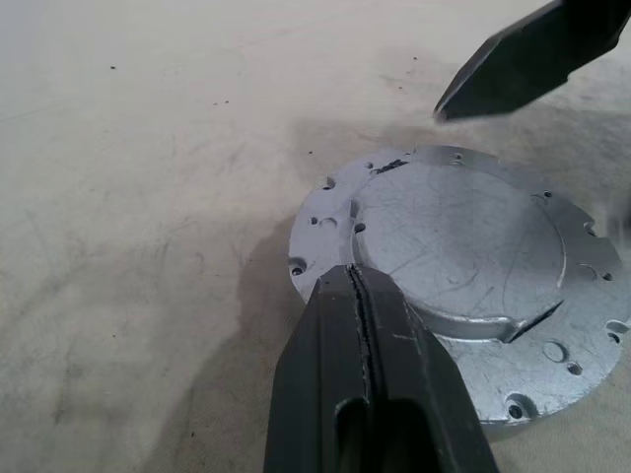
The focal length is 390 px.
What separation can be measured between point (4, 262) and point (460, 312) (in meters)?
0.150

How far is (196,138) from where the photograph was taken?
7.13 inches

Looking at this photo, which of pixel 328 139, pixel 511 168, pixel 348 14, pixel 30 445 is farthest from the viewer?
pixel 348 14

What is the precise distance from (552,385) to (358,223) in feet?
0.202

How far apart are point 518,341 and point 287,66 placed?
0.642ft

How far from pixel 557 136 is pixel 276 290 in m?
0.164

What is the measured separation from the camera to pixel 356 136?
18.7 centimetres

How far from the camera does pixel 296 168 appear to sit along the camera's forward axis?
0.171 metres

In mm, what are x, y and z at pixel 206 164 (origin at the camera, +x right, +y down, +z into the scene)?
(-47, -34, 170)

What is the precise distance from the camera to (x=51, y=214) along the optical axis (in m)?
0.149

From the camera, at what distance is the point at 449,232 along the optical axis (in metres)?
0.110

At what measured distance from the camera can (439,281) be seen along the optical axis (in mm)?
99

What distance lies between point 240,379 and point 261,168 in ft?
0.303

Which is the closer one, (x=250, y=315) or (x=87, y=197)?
(x=250, y=315)

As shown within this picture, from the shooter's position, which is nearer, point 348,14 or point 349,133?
point 349,133

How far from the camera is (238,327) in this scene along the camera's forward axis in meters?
0.121

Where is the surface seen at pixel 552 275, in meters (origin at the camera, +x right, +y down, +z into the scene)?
(0.063, 0.009, 0.102)

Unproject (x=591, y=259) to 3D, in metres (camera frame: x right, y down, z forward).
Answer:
(0.078, 0.005, 0.107)

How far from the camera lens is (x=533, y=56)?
0.404 feet

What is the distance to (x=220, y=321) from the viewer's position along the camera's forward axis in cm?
12.2

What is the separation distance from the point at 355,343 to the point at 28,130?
0.197m

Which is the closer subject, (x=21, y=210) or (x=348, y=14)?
(x=21, y=210)

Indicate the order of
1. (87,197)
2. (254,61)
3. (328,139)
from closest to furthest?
1. (87,197)
2. (328,139)
3. (254,61)
